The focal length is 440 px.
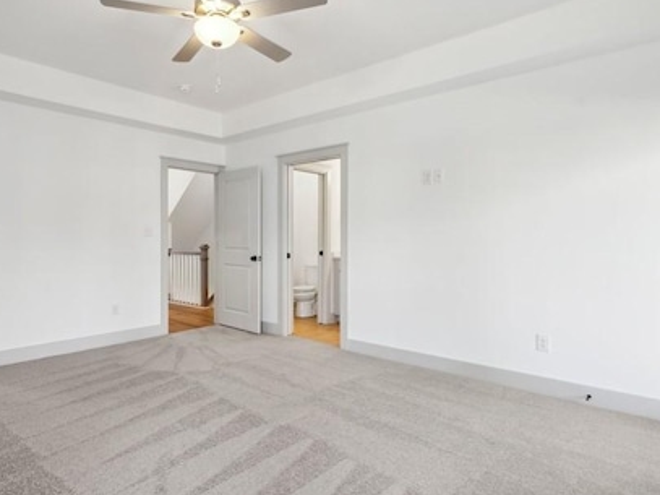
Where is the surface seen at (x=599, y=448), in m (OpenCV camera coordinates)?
(1.46, 1.12, 2.76)

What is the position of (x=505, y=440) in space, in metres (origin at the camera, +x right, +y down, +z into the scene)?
(0.98, 1.12, 2.77)

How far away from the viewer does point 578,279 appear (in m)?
3.46

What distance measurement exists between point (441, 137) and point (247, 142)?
252cm

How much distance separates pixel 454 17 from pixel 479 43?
36cm

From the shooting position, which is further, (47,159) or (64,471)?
(47,159)

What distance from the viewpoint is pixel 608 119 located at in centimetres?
332

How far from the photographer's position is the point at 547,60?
133 inches

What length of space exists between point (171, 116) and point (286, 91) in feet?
4.42

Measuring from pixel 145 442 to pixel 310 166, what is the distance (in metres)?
3.99

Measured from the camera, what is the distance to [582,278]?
3.45m

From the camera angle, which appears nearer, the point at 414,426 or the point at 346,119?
the point at 414,426

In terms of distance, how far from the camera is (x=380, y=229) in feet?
14.4

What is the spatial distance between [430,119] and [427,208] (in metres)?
0.80

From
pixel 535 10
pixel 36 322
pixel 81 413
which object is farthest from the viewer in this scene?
pixel 36 322

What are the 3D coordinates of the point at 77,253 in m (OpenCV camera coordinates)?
(-2.61, 0.07, 4.13)

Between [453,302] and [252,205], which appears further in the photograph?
[252,205]

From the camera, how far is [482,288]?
385cm

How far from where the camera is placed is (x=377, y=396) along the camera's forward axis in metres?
3.35

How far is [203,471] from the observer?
7.06ft

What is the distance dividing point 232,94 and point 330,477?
382 centimetres

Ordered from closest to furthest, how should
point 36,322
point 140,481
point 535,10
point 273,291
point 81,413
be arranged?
point 140,481 < point 81,413 < point 535,10 < point 36,322 < point 273,291

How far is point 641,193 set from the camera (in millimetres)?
3240
